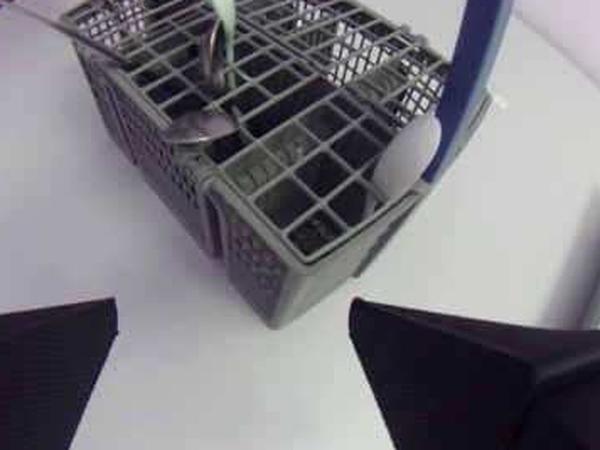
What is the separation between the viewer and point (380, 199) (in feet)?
0.469

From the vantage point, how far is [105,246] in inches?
9.42

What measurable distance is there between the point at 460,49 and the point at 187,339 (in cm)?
20.8

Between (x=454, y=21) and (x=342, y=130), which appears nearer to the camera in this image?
(x=342, y=130)

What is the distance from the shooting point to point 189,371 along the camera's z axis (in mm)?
212

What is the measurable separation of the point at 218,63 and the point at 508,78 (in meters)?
0.397

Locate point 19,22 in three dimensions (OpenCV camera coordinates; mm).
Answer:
(-360, -271, 353)

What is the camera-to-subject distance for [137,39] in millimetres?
170

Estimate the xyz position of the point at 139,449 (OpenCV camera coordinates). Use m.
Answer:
(-0.089, 0.135, 0.184)

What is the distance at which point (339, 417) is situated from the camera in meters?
0.212

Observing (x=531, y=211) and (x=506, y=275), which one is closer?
(x=506, y=275)

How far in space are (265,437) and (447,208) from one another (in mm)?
213

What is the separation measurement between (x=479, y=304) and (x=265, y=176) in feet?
0.657

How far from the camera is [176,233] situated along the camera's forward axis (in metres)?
0.252

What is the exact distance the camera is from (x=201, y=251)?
24.8 cm

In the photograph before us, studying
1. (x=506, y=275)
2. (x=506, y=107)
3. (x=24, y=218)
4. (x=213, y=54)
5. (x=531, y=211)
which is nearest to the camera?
(x=213, y=54)

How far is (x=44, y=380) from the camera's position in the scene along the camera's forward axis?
0.183 feet

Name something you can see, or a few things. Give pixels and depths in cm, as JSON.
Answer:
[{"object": "white spoon", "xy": [408, 154], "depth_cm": 12.6}, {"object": "basket", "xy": [287, 145], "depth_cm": 15.1}, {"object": "pale green handle", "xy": [216, 2], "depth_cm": 13.4}]
